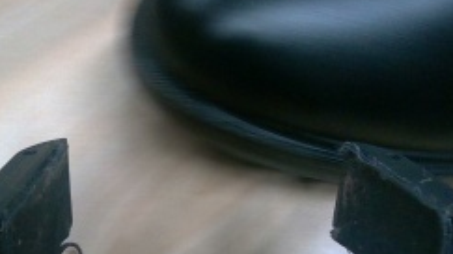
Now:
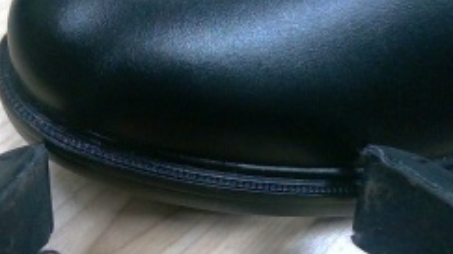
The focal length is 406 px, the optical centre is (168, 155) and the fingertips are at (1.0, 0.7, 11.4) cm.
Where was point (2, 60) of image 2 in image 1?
[141, 27]
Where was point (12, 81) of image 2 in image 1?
[144, 42]
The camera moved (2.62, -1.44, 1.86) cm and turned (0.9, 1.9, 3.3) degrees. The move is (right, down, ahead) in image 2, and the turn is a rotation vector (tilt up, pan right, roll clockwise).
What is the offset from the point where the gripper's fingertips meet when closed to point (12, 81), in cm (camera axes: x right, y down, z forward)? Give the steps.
In image 1: (144, 42)
Lens distortion: small
Corrected for the turn = (144, 42) rotated by (-0.9, -1.9, -3.3) degrees = (124, 50)
Disparity in x = 124 - 12 = 112 px
Pixels from centre = 124 - 168 = -44 px
Depth = (focal length × move right - pixels from centre × move ahead) / disparity = (406 × 2.62 - (-44) × 1.86) / 112 = (1063.72 - (-81.84)) / 112 = 1145.56 / 112 = 10.2 cm
Right of the camera = (x - centre x) × depth / focal length = (12 - 168) × 10.2 / 406 = -3.9 cm
Down from the camera = (y - centre y) × depth / focal length = (81 - 155) × 10.2 / 406 = -1.9 cm
Offset = (right, down, depth) - fingertips = (-3.9, -1.9, 10.2) - (1.0, 0.7, 11.4) = (-4.9, -2.6, -1.2) cm
If I closed now, would that point be between the fingertips? no
